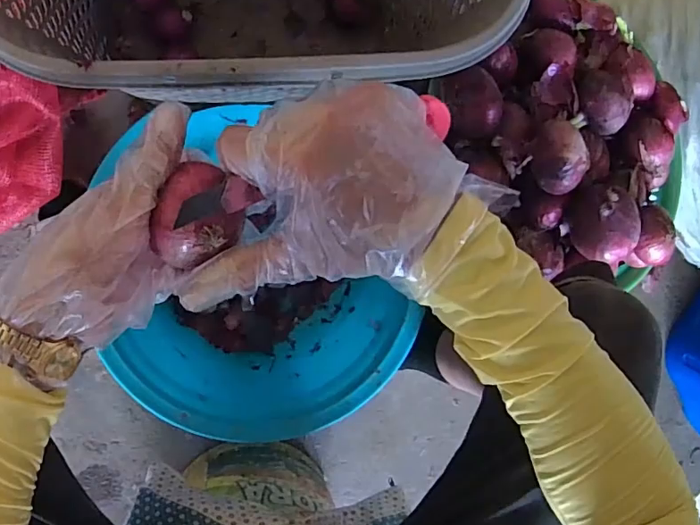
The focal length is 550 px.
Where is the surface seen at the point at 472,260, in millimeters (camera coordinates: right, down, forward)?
(61, -1, 267)

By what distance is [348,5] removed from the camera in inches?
26.88

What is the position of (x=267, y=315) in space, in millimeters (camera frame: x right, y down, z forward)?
(-115, 74, 765)

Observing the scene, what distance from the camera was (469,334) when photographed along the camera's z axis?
27.5 cm

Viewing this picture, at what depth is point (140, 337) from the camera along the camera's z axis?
2.137 feet

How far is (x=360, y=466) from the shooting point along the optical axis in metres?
0.839

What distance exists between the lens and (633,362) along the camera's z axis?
12.38 inches

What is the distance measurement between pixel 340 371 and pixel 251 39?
45.4 cm

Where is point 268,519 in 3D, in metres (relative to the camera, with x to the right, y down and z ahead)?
(-0.056, 0.216, 0.429)

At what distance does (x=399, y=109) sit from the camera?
25.8cm

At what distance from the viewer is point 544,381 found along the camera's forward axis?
0.879 feet

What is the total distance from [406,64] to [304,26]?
42.3cm

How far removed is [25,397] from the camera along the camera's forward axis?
22.9cm

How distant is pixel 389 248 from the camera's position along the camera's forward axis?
265 millimetres
